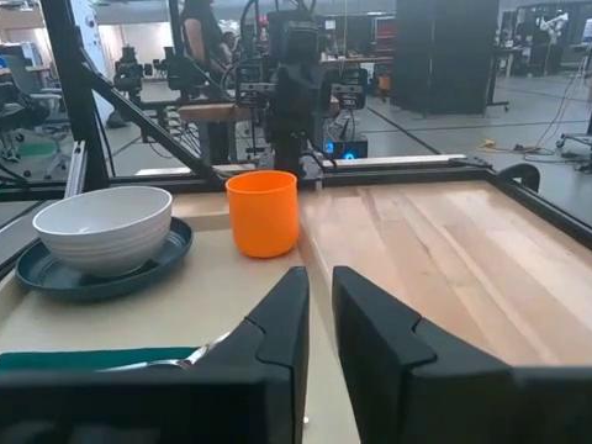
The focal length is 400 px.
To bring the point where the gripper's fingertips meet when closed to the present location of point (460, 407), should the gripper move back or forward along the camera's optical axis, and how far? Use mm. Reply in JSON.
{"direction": "back", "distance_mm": 64}

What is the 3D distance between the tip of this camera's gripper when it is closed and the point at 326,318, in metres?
0.285

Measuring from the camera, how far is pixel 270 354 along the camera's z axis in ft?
0.201

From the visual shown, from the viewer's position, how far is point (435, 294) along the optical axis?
41.8 centimetres

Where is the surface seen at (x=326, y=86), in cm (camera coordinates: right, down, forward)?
(4.2, -19.1, 56.3)

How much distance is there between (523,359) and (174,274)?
36.2cm

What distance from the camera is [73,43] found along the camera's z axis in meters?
0.647

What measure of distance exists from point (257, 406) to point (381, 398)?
44 millimetres

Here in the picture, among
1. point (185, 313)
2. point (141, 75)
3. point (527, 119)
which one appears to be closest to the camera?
point (185, 313)

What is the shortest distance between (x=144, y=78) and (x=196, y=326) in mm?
2163

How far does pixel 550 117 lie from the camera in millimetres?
4685

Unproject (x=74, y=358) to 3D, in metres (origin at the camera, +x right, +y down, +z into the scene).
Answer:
(-0.187, 0.115, 0.332)

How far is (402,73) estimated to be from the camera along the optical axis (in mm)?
5417

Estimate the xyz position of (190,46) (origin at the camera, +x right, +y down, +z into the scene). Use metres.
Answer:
(-0.638, -1.064, 2.384)

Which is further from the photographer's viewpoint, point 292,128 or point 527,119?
point 527,119

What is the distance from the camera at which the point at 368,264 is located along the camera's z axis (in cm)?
47.9

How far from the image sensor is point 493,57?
4994mm

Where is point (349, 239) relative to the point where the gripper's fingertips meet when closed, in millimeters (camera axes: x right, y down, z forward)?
(64, 6, 432)

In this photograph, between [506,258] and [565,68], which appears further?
[565,68]

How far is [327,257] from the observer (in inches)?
19.64

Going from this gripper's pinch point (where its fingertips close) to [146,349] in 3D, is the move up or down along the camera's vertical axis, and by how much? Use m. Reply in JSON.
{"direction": "down", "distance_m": 0.092}

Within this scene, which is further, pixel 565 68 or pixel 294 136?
pixel 565 68

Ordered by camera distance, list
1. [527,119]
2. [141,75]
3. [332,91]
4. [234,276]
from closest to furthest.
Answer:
[234,276], [332,91], [141,75], [527,119]

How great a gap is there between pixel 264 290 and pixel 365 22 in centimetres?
557.1

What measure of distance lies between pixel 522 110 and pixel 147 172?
5.464 meters

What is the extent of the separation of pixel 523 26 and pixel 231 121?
15.456 feet

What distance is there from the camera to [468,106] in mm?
5255
